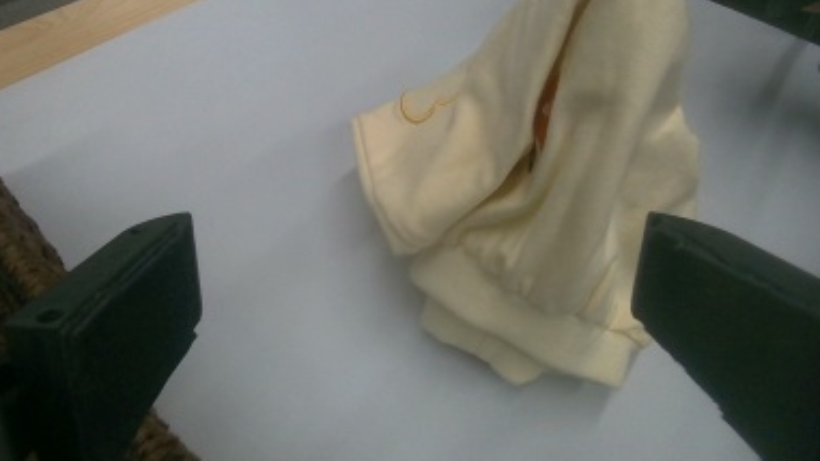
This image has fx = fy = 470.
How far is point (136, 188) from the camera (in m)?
0.294
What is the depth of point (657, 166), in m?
0.204
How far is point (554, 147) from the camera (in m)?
0.176
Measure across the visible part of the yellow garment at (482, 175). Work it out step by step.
True size: about 15.4 cm
Edges: (362, 186), (699, 157)
Size in pixels = sqrt((699 - 362)^2 + (186 - 157)^2) = 338 px
